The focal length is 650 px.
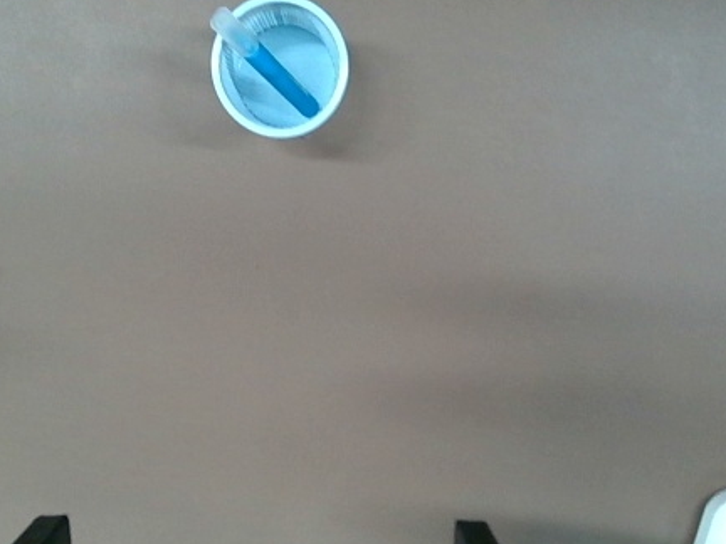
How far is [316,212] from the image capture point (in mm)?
545

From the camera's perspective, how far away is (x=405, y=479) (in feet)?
1.97

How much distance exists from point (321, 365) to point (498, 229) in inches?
7.52

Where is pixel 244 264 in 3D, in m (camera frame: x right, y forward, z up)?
(-0.101, 0.549, 0.006)

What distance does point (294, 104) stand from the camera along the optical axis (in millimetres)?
495

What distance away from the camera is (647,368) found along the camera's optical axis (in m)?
0.59

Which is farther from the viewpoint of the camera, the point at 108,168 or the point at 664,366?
the point at 664,366

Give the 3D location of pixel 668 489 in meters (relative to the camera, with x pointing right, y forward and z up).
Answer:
(0.285, 0.621, -0.204)

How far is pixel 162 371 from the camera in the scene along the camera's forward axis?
56.3cm

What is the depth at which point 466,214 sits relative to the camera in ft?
1.82

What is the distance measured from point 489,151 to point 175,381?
0.33m

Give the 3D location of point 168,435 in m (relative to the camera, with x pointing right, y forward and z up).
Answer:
(-0.177, 0.576, -0.150)

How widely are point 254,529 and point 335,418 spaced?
13.8 centimetres

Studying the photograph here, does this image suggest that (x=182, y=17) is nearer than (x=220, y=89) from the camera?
No

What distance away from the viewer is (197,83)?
0.52 metres

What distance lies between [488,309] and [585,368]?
0.346ft

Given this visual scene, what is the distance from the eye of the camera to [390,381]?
0.58 meters

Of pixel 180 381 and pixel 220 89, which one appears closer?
pixel 220 89

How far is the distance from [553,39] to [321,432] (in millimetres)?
382

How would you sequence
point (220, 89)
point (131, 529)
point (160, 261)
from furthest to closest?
point (131, 529) → point (160, 261) → point (220, 89)

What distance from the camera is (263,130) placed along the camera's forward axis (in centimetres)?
43.5

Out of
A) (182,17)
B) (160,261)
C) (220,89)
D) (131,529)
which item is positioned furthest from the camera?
(131,529)

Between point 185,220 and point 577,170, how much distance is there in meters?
0.33
